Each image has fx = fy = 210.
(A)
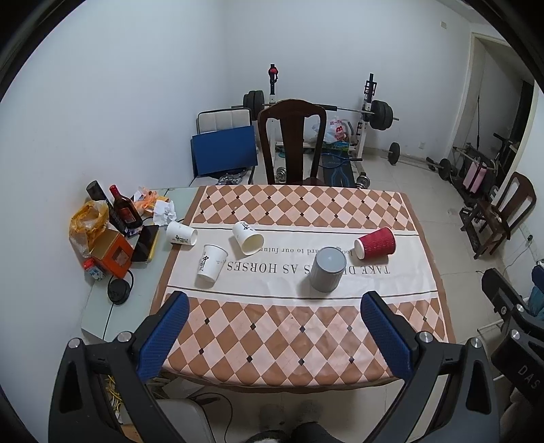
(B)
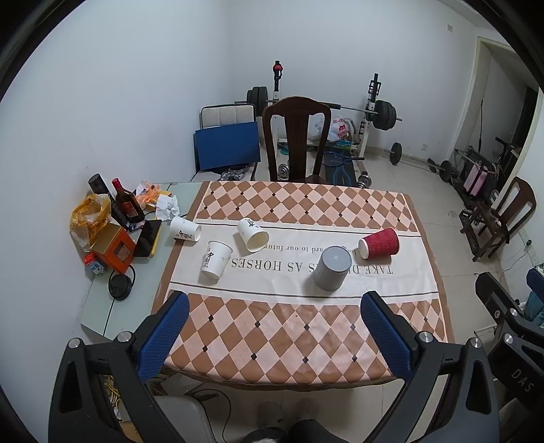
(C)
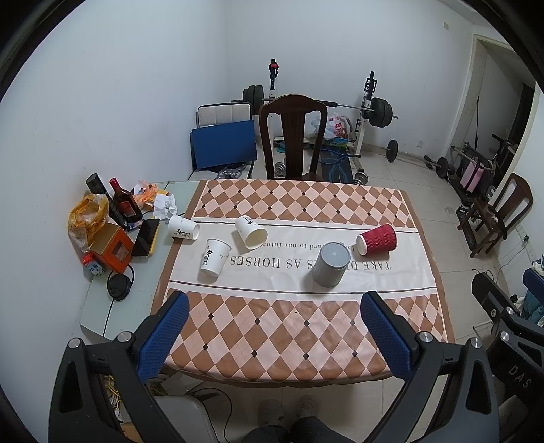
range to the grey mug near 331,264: 0.470 meters
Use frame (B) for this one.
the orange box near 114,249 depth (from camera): 0.497 meters
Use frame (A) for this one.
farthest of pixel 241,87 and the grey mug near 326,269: pixel 241,87
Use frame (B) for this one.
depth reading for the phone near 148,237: 0.617 meters
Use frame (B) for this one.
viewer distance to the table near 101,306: 0.465 meters
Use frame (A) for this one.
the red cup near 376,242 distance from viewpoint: 0.544 meters
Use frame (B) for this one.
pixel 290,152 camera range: 1.232 meters
